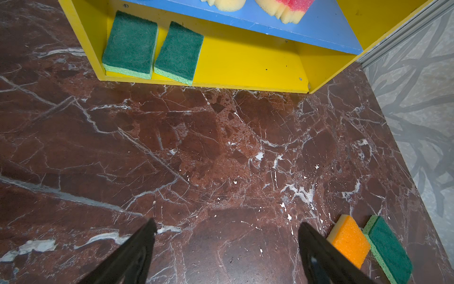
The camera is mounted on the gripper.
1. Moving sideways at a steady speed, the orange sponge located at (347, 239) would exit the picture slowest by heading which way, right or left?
Left.
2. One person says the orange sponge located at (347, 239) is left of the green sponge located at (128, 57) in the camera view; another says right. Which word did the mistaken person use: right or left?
Left.
